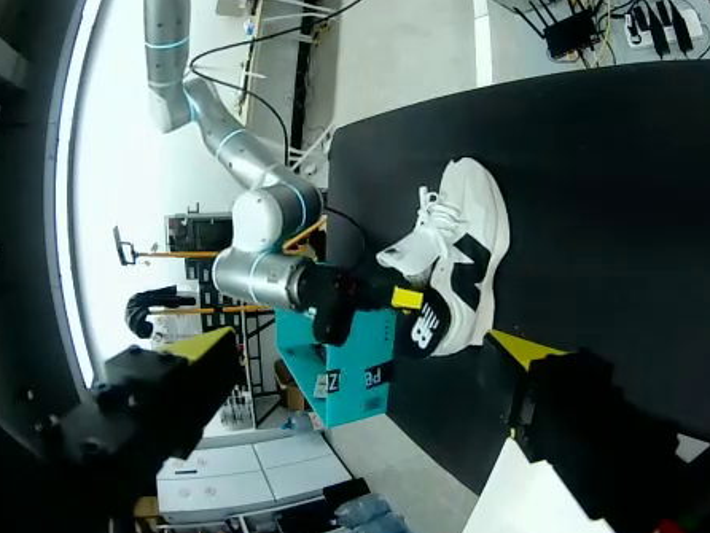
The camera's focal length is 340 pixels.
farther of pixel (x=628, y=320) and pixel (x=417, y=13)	pixel (x=417, y=13)
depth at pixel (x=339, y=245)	0.93 metres
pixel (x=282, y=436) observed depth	3.32 metres
